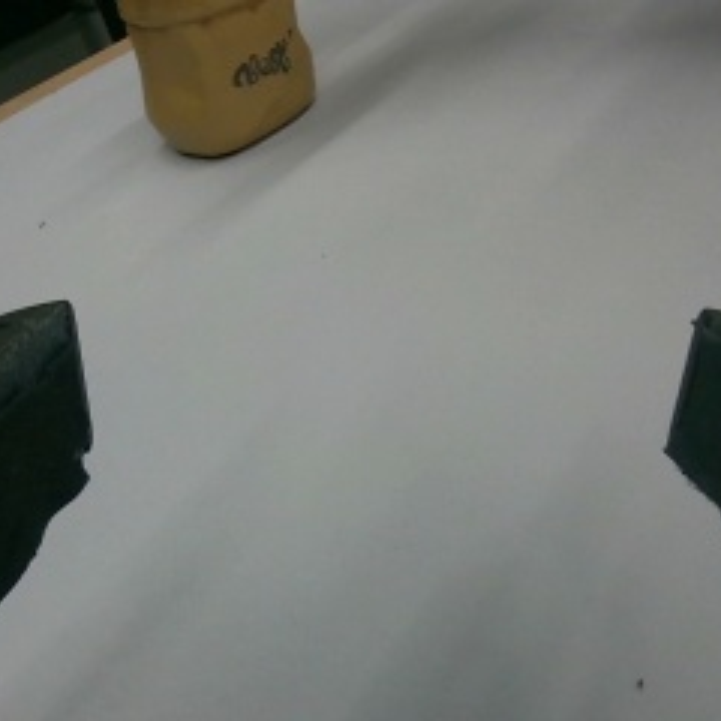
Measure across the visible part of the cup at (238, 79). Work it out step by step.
Physical span ≈ 8.0 cm
Endpoints: (142, 79), (313, 79)
Span in pixels = 313 - 142 = 171 px
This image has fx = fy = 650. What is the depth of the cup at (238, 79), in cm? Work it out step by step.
Distance from the camera = focal length × physical span / span in pixels = 650 × 8.0 / 171 = 30.4 cm
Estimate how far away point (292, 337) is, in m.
0.209
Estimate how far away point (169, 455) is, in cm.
18.4
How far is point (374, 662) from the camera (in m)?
0.133
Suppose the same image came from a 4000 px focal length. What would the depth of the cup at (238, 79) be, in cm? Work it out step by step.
Distance from the camera = focal length × physical span / span in pixels = 4000 × 8.0 / 171 = 187.1 cm
